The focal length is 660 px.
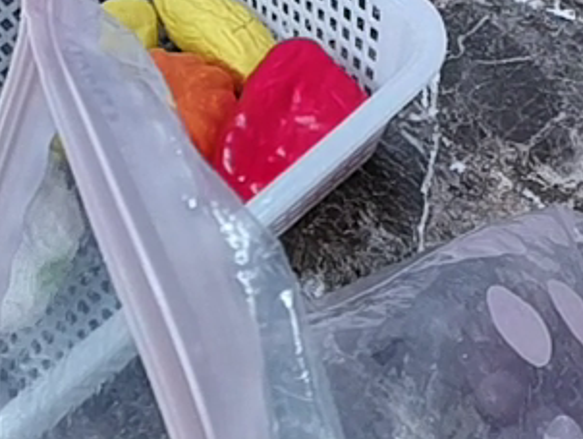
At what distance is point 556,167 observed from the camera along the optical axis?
0.363 m

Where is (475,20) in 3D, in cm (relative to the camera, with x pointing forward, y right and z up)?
(41.6, 12.4, 13.1)

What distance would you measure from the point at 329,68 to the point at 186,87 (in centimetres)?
8.0

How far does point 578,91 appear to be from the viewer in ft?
1.248

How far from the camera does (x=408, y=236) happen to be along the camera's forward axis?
0.363 metres

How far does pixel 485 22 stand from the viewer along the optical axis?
41.4 cm

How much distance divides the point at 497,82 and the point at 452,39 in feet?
0.142

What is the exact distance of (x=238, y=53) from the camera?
38.5 cm

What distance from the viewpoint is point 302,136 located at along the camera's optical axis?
1.085ft

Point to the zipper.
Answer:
(138, 215)

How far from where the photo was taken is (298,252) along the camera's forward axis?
0.371 m

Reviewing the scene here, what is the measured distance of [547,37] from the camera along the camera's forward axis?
0.401 meters

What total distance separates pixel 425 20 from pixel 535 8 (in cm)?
16.5

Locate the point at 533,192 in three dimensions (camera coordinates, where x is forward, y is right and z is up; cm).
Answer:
(35.9, 13.7, 1.6)

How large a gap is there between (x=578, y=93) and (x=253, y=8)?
21.1 cm
